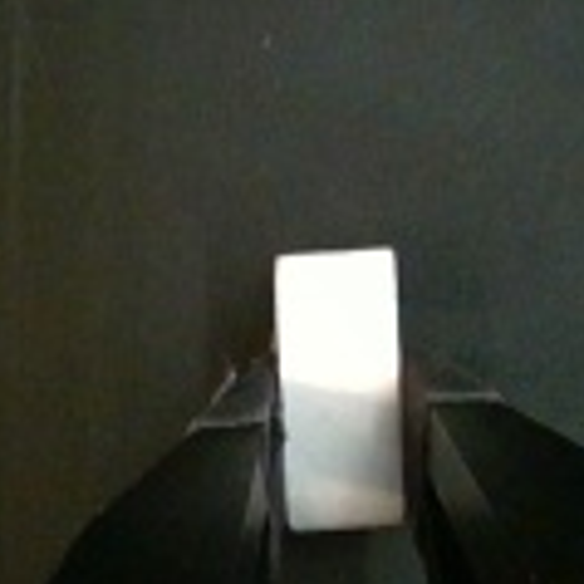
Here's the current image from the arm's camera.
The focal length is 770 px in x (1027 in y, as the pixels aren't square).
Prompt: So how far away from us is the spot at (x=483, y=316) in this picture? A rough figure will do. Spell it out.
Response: One hundred sixty-six millimetres.

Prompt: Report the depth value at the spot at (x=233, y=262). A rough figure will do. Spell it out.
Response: One hundred sixty-eight millimetres.

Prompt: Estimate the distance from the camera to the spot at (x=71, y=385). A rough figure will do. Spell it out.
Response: One hundred seventy millimetres.

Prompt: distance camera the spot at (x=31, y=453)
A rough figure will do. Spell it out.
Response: One hundred seventy millimetres.

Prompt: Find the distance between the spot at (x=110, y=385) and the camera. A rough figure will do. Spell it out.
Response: One hundred seventy millimetres.

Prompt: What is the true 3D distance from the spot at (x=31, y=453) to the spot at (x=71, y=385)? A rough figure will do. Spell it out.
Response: Fourteen millimetres.

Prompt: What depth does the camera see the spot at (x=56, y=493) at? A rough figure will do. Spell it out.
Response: One hundred seventy millimetres.

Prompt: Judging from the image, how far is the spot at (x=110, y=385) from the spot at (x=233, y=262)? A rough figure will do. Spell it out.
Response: Thirty-four millimetres.

